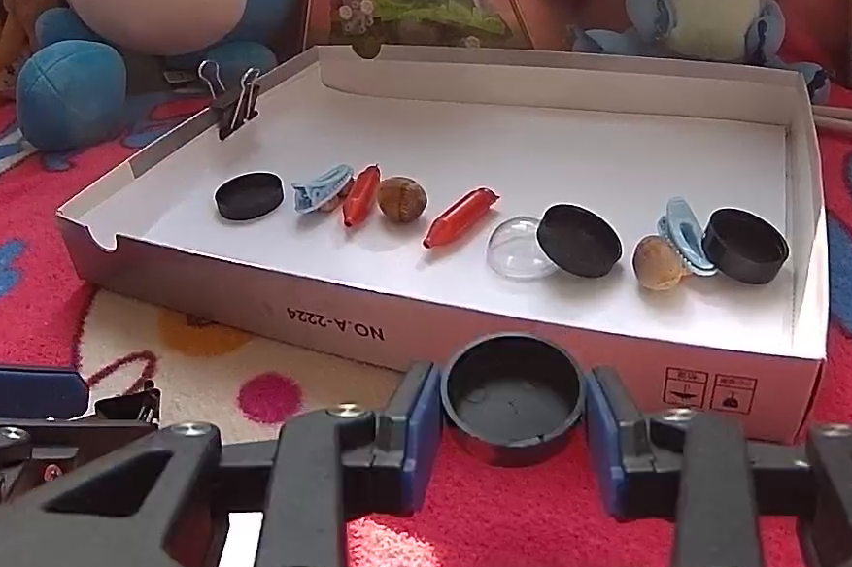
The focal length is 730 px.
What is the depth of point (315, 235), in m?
0.32
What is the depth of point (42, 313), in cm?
27.4
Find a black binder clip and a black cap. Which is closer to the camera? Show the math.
Black binder clip: pixel (236, 106), depth ~ 38.0 cm
Black cap: pixel (743, 247), depth ~ 26.7 cm
Comparison: 26.7 < 38.0
Closer: black cap
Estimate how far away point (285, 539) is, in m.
0.07
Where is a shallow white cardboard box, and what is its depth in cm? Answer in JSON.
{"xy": [619, 137], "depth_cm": 38.0}
